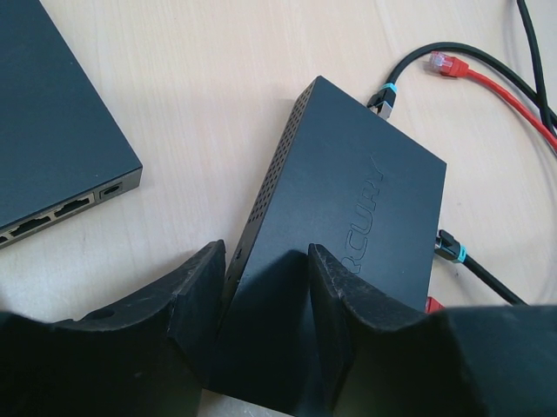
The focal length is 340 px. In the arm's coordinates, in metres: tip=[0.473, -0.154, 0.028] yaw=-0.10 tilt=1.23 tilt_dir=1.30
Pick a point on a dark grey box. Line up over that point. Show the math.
Dark grey box: at (68, 160)
Going straight down, the gripper lands at: (267, 250)
Error right in the picture: about -0.079 m
Error up in the picture: about 0.025 m
Picture right, in the arm's axes = (cos(yaw), sin(yaw)) = (cos(-0.10), sin(-0.10)) = (0.995, -0.100)
Picture up, in the arm's axes = (-sin(yaw), cos(yaw)) = (0.100, 0.995)
Move = error right * picture right + error up * picture up = -0.079 * (0.995, -0.100) + 0.025 * (0.100, 0.995) = (-0.076, 0.033) m
Goal = tip + move = (0.473, -0.154) + (-0.076, 0.033) = (0.397, -0.121) m
Distance to move = sqrt((-0.076)^2 + 0.033^2) = 0.083 m
Lined up already (within 0.02 m)? 0.083 >= 0.02, so no
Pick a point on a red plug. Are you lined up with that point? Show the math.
Red plug: at (444, 64)
Going straight down, the gripper lands at: (267, 250)
Error right in the picture: about 0.152 m
Error up in the picture: about 0.160 m
Picture right, in the arm's axes = (cos(yaw), sin(yaw)) = (cos(-0.10), sin(-0.10)) = (0.995, -0.100)
Picture up, in the arm's axes = (-sin(yaw), cos(yaw)) = (0.100, 0.995)
Move = error right * picture right + error up * picture up = 0.152 * (0.995, -0.100) + 0.160 * (0.100, 0.995) = (0.167, 0.144) m
Goal = tip + move = (0.473, -0.154) + (0.167, 0.144) = (0.640, -0.010) m
Distance to move = sqrt(0.167^2 + 0.144^2) = 0.221 m
Lined up (within 0.02 m)? 0.221 >= 0.02, so no
